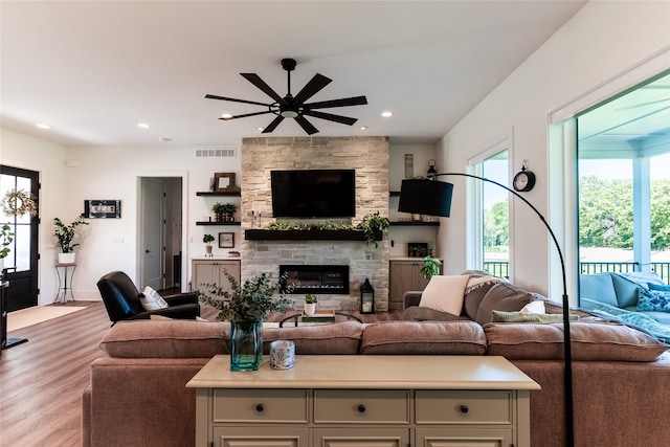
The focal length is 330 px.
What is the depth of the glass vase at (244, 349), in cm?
153.7
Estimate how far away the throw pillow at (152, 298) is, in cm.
321.9
